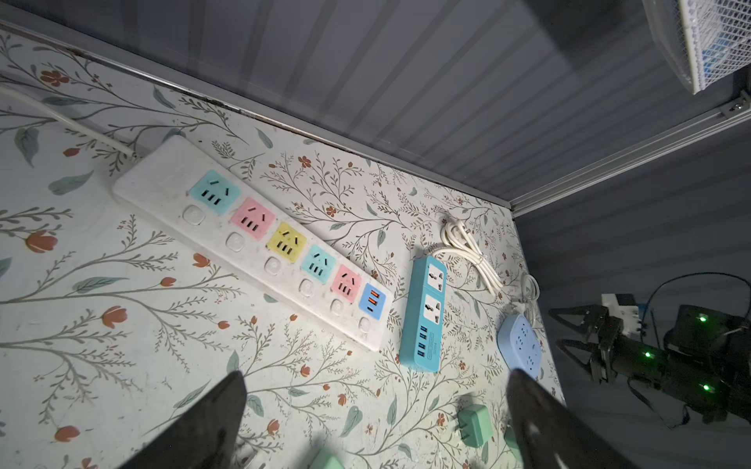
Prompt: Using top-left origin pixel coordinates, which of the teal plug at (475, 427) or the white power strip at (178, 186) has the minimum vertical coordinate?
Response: the white power strip

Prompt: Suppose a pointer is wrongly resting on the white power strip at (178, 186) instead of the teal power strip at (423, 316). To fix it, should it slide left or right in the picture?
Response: right

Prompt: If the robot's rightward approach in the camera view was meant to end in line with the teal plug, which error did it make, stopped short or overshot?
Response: stopped short

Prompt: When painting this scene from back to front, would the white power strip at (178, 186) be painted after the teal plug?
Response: yes

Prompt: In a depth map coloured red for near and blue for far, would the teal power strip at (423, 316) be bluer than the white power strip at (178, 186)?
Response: yes

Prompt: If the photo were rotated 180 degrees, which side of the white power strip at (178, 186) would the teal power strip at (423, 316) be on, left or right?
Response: left

